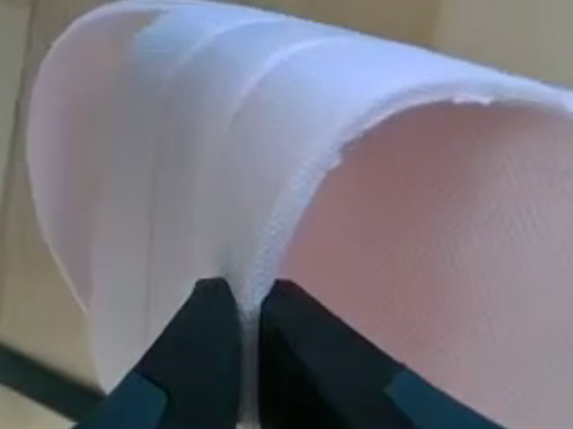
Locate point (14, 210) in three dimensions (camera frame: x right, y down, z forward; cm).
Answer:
(-8.9, -0.1, 22.9)

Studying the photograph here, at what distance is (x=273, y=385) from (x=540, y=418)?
0.076 m

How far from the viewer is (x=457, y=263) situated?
0.474 ft

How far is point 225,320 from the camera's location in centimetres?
8.9

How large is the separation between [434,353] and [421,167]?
3.6cm

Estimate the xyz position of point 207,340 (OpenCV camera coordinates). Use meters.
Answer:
(-0.009, 0.014, 0.082)

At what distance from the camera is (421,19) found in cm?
17.2

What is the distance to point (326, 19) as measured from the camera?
0.182 m

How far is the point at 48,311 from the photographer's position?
0.223m

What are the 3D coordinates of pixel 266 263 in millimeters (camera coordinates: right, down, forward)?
(-3, 6, 93)

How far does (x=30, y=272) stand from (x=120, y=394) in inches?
6.75

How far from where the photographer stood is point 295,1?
0.186 meters

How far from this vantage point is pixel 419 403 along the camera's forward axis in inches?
2.74

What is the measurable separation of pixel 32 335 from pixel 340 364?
0.173 metres

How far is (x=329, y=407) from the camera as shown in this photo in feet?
0.228

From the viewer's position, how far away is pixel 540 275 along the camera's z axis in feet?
0.468
